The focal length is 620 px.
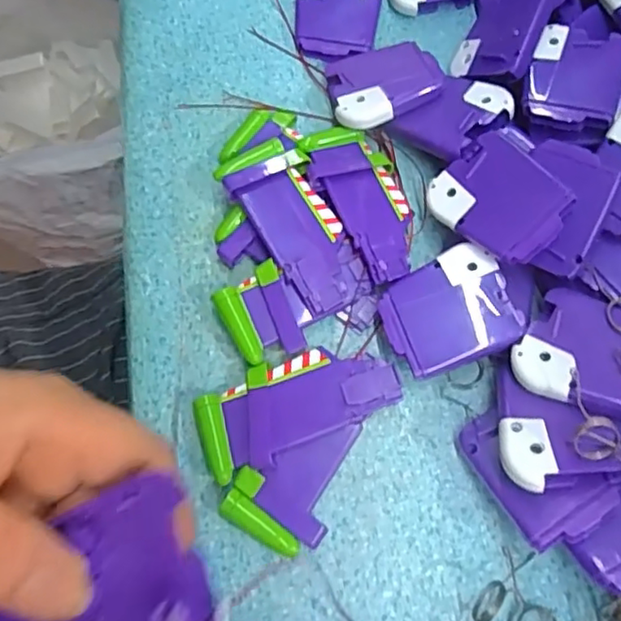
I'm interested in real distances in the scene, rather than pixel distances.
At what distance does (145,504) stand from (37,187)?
23.04 inches

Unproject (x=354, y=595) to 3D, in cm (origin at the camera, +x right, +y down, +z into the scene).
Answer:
(2.1, 11.7, 29.0)

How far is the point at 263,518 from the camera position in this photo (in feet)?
0.946

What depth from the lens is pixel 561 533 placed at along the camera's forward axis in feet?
0.848

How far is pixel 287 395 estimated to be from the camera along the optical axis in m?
0.297

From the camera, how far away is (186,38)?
0.351 meters

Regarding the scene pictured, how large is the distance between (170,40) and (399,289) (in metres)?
0.202

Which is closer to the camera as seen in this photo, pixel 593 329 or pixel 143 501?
pixel 143 501

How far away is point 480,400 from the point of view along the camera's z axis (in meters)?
0.305

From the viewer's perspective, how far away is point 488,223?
0.287 m

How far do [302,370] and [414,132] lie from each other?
136 mm

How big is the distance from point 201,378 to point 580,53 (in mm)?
253

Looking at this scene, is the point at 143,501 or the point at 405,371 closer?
the point at 143,501

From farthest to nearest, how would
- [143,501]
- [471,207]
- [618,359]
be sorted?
[471,207] > [618,359] > [143,501]

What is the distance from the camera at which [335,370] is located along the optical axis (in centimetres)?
29.9

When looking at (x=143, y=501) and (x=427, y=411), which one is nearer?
(x=143, y=501)

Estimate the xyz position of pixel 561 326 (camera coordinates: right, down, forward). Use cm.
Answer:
(11.5, 0.6, 28.0)

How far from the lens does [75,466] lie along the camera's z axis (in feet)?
0.699

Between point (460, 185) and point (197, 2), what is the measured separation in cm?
20.0

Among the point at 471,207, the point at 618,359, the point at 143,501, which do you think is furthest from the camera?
the point at 471,207

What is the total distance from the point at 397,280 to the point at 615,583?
0.148 m

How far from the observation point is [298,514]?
0.947 ft

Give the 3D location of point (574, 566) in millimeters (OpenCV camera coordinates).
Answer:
(117, 109, 289)
